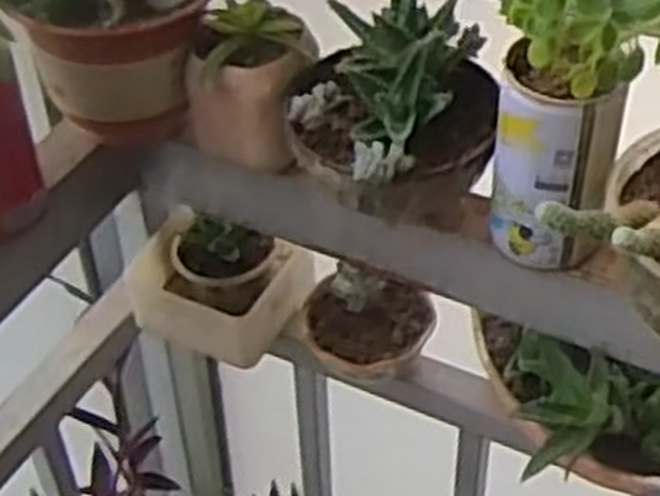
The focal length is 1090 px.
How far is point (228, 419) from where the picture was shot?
106.4cm

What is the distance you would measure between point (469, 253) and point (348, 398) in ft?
1.129

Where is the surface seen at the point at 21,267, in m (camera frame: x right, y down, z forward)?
(-0.181, 0.012, 0.639)

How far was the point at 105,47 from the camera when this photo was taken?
623 millimetres

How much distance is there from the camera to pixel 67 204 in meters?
0.660

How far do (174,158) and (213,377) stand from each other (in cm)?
34.4

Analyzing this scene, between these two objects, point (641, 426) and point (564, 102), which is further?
point (641, 426)

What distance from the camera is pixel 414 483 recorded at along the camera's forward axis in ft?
3.252

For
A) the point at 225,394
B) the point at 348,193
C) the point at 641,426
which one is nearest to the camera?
the point at 348,193

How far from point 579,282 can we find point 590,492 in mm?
391

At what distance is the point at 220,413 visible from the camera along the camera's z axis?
105.9 centimetres

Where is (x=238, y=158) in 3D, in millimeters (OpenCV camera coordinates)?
(-57, -55, 674)

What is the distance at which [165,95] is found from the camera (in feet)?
2.163

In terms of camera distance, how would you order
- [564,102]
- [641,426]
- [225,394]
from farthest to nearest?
[225,394] > [641,426] > [564,102]

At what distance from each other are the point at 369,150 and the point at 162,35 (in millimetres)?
152

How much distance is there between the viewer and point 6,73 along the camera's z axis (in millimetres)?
569

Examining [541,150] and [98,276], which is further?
[98,276]

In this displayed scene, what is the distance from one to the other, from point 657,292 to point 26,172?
35.1cm

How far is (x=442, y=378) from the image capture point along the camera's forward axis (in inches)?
29.35

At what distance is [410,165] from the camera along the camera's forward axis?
578 millimetres

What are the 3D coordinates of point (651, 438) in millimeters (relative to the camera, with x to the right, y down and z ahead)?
(197, 116, 659)

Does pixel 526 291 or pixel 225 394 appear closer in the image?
pixel 526 291

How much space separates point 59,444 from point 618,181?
45.2 centimetres
